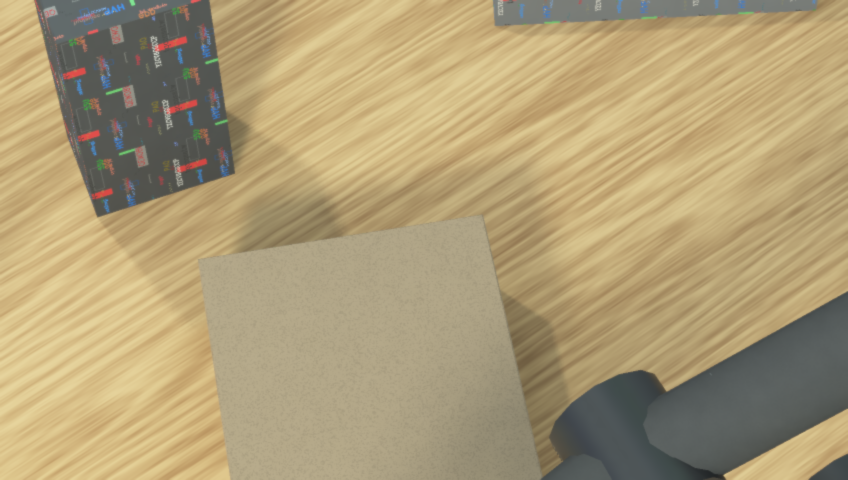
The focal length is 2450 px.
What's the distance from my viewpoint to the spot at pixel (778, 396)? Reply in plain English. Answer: 1.00 m from the camera.
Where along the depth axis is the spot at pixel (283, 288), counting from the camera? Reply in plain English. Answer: Somewhere near 1.33 m.
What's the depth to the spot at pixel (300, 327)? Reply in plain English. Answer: That's 1.31 m.
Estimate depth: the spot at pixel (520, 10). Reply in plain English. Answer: Roughly 1.49 m.
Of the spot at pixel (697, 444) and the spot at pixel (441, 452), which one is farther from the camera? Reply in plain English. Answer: The spot at pixel (441, 452), it's more distant.
